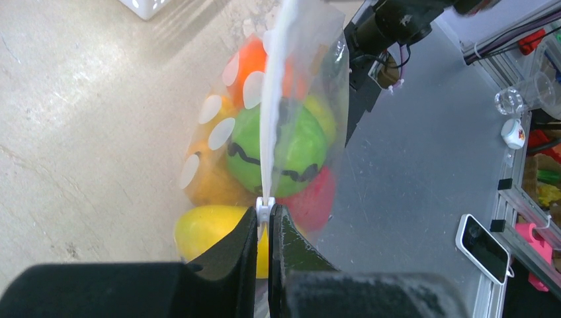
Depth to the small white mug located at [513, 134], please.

about 69.6 centimetres

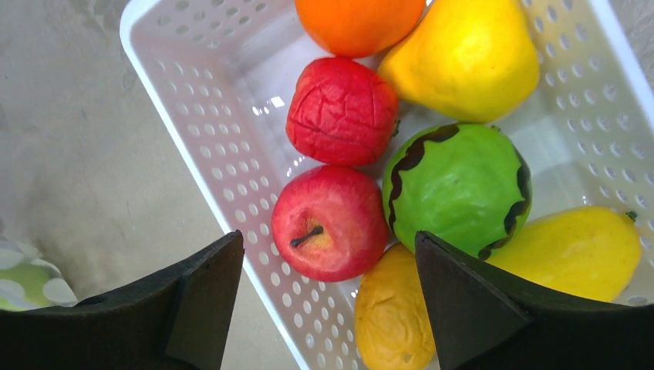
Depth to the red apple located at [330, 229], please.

about 19.4 centimetres

